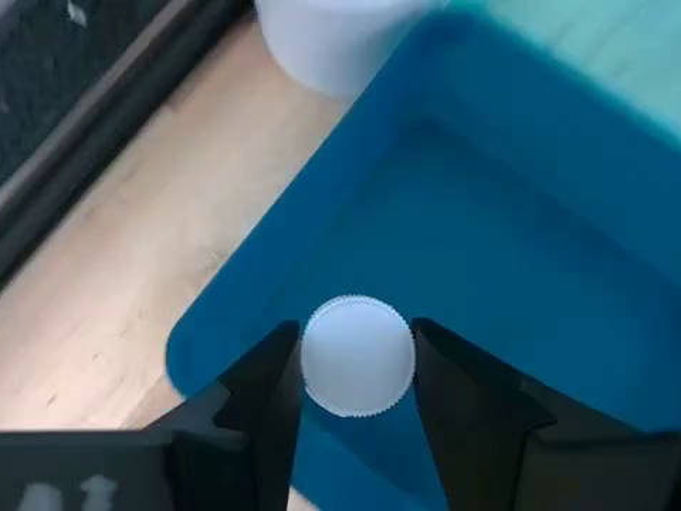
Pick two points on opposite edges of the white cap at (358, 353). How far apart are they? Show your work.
Actual size ~ 2.9 cm
Edge pixels: (358, 295), (358, 416)
Size in the image = 416 - 295 = 121 px
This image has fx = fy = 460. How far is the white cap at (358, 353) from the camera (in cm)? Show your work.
Depth = focal length * actual size / size in the image = 460 * 2.9 / 121 = 11.0 cm
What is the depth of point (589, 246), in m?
0.232
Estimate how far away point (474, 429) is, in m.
0.071
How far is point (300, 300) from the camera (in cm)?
23.7
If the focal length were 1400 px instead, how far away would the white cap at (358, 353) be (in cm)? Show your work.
Depth = focal length * actual size / size in the image = 1400 * 2.9 / 121 = 33.6 cm
